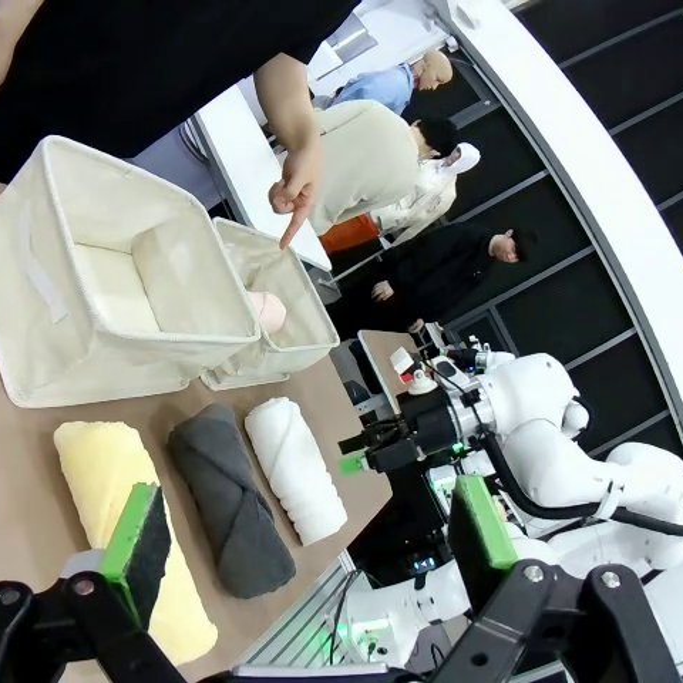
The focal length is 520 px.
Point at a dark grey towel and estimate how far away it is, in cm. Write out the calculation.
Location: (207, 444)
Opposite edges: (196, 417), (266, 593)
Apparent size = sqrt((266 - 196)^2 + (593 - 417)^2) = 189 px
True size ≈ 20.3 cm
Distance = focal length * true size / apparent size = 520 * 20.3 / 189 = 55.9 cm
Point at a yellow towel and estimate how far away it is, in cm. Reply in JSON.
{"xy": [106, 458], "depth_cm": 40.1}
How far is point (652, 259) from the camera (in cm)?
344.7
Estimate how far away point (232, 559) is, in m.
0.51
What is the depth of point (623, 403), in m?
3.90
